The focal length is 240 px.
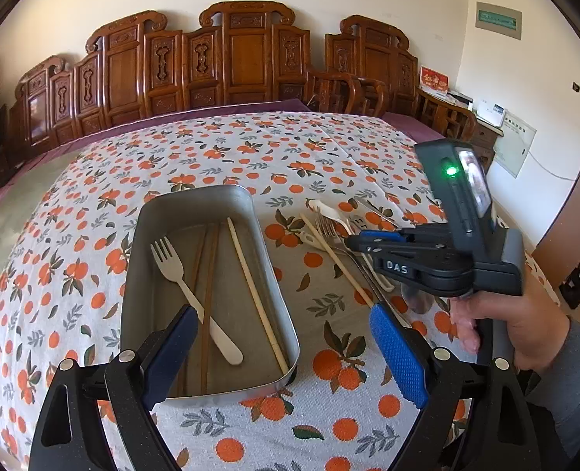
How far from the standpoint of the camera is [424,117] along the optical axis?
1284mm

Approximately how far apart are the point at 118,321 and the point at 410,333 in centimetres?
24.4

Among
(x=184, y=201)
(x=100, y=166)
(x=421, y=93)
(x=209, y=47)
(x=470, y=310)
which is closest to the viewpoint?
(x=470, y=310)

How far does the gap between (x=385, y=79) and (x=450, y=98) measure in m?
0.590

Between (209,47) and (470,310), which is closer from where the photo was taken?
(470,310)

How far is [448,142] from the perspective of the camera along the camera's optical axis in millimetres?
117

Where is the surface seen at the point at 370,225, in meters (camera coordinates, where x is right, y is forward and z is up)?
(0.109, 0.311, 0.014)

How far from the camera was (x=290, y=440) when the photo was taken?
0.130 metres

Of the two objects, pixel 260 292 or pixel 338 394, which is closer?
pixel 338 394

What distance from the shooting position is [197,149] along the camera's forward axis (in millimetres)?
443

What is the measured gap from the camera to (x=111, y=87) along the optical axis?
2.807 ft

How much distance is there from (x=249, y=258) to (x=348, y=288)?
108 mm

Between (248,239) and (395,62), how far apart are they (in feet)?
5.371

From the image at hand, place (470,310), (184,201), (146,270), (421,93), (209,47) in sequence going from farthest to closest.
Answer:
(421,93) > (209,47) > (184,201) > (146,270) > (470,310)

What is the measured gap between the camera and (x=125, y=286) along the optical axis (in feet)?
0.500

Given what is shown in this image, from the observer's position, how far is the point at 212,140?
1.574 feet

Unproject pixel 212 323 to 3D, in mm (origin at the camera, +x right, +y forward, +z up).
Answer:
(-67, 188, -76)

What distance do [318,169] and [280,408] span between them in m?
0.361

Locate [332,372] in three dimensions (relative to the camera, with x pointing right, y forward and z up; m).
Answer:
(0.036, 0.173, -0.114)

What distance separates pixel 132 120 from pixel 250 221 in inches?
50.17

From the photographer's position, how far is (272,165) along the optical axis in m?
0.406

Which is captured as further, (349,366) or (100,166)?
(100,166)

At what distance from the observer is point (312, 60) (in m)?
1.125
